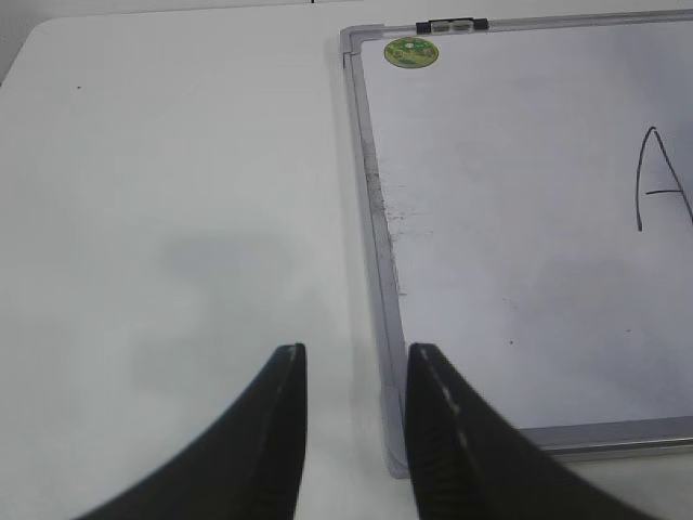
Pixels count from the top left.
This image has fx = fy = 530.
Question: Which lies at a shorter distance from the camera: the bare table at 164,217 or point 7,317? Answer in a sentence.
Answer: Point 7,317 is nearer.

